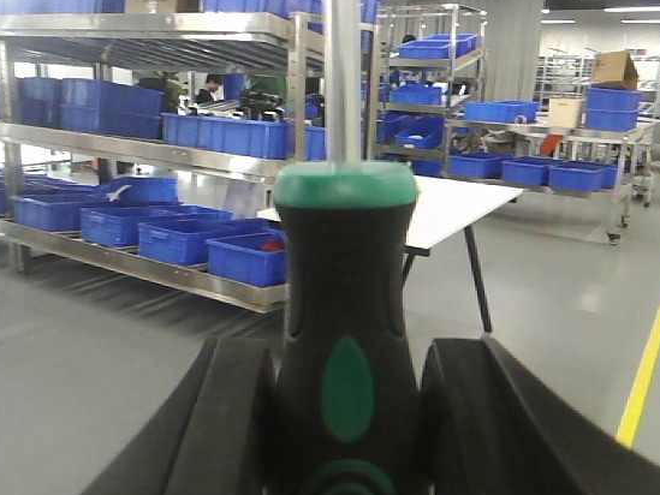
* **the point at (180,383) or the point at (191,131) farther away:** the point at (191,131)
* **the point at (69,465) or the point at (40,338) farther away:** the point at (40,338)
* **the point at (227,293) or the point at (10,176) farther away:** the point at (10,176)
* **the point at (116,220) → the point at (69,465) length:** 1.3 meters
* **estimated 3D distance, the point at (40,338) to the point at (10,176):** 1.0 meters
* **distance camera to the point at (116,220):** 2.8 meters
